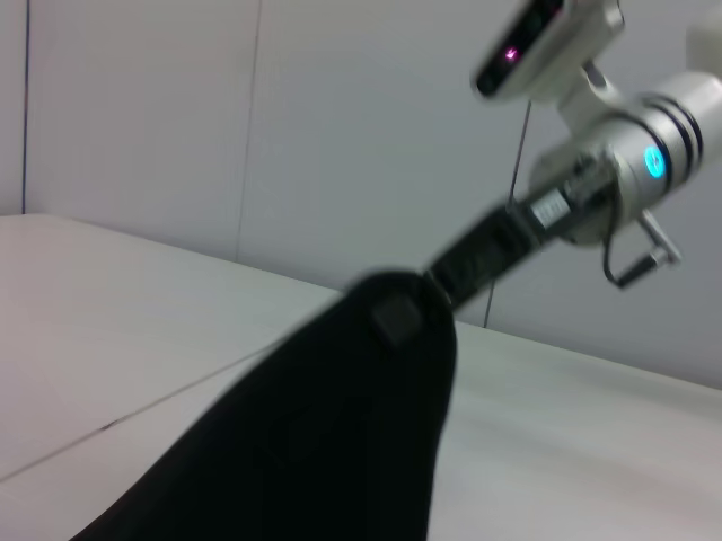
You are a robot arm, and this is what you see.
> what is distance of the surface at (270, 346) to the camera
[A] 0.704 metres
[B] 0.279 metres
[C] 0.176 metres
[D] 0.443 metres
A
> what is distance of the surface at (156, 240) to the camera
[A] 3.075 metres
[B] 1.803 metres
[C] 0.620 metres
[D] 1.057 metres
D
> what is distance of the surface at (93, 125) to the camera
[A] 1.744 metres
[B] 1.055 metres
B
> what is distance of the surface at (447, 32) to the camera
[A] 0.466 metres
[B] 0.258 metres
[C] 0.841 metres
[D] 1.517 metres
C
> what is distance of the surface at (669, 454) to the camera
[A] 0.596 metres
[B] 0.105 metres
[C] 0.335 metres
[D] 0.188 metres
A
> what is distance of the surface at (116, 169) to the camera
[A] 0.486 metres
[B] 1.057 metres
B
